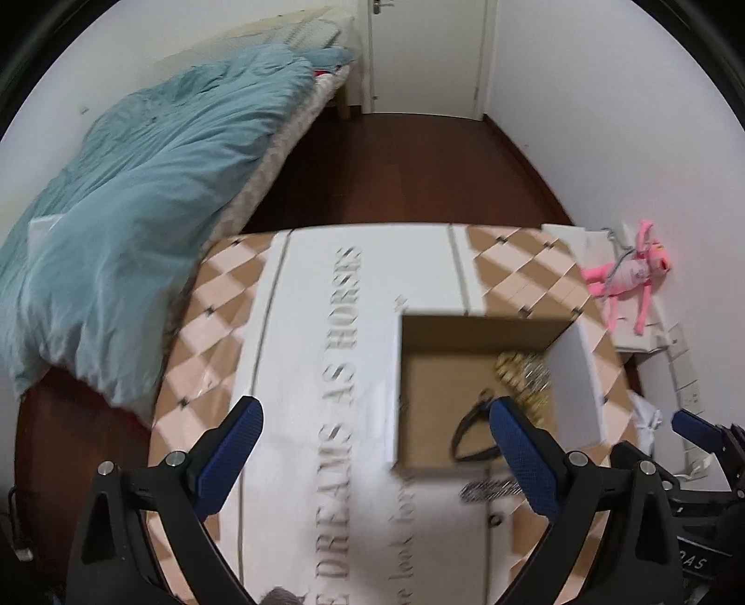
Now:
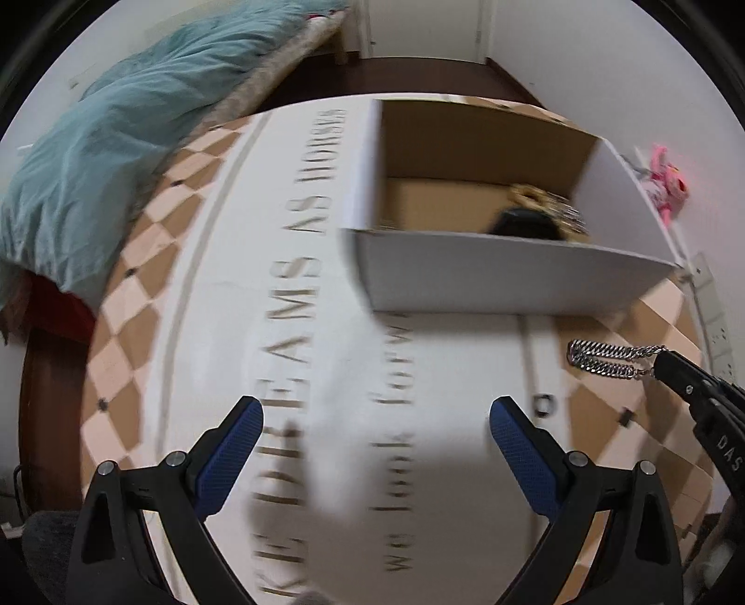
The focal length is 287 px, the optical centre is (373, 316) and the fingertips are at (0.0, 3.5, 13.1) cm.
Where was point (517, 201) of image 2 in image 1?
[499, 374]
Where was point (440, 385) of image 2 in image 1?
[430, 511]
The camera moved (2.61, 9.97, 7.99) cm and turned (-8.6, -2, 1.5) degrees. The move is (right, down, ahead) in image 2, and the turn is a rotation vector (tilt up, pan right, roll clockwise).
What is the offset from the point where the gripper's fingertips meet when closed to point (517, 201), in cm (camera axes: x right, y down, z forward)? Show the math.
Match in image 1: (499, 374)
Lens distortion: too large to triangulate
Depth by eye ≈ 18.7 cm
Right of the camera ≈ 11.0 cm
Down from the camera ≈ -8.8 cm
From the fingertips = (right, down, depth) - fingertips = (11.0, -8.8, 18.7) - (0.0, 3.5, 13.1) = (11.0, -12.3, 5.6) cm
Between the fingers? no
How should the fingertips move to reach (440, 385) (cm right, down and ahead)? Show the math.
Match in image 1: (430, 511)
Lens distortion: too large to triangulate
Depth by eye ≈ 14.5 cm
Right of the camera ≈ 3.5 cm
Down from the camera ≈ 3.7 cm
From the fingertips = (right, down, depth) - fingertips = (3.5, 3.7, 14.5) - (0.0, 3.5, 13.1) = (3.5, 0.2, 1.4) cm
Between the fingers? maybe
